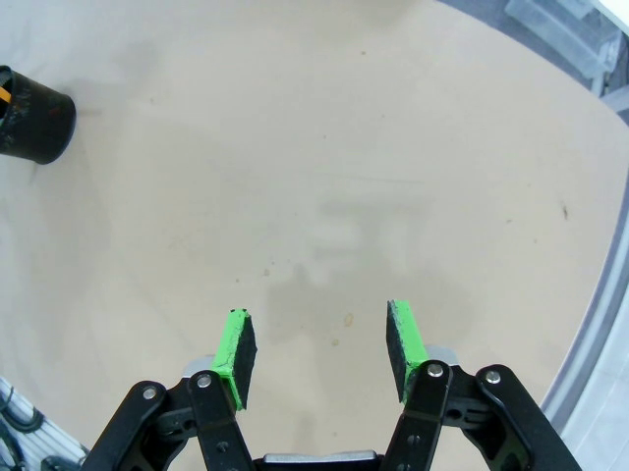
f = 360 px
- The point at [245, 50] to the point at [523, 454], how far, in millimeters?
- 315 millimeters
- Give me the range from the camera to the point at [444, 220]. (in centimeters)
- Looks like 27.6 centimeters.
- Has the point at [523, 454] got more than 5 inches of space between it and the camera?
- no
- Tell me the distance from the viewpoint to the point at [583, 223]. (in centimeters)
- Depth: 25.0 centimeters.
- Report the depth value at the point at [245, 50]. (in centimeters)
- Close to 26.9 centimeters.
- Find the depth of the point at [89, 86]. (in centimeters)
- That's 27.7 centimeters.
